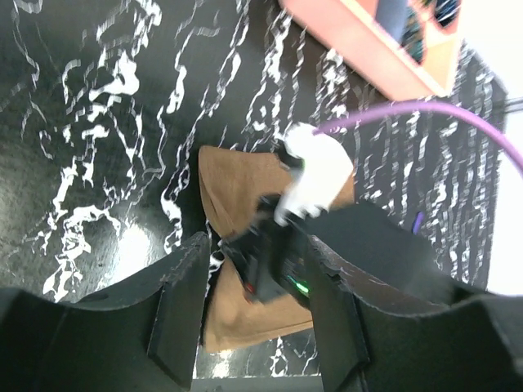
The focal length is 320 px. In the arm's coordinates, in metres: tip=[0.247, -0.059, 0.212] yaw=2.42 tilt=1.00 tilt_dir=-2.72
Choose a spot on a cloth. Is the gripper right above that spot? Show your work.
Cloth: at (234, 177)
Going straight down, the gripper lands at: (146, 218)
Error right in the picture ≈ 0.097 m
Error up in the picture ≈ 0.047 m
Picture right, in the arm's axes = (cos(yaw), sin(yaw)) = (cos(2.42), sin(2.42)) = (-0.751, 0.661)
Picture up, in the arm's axes = (-sin(yaw), cos(yaw)) = (-0.661, -0.751)
Move = error right · picture right + error up · picture up = 0.097 · (-0.751, 0.661) + 0.047 · (-0.661, -0.751) = (-0.104, 0.029) m
New position = tip + move = (0.247, -0.059) + (-0.104, 0.029) = (0.143, -0.030) m
Length of the move = √((-0.104)² + 0.029²) = 0.108 m
Lined up (within 0.02 m)? 0.108 ≥ 0.02, so no
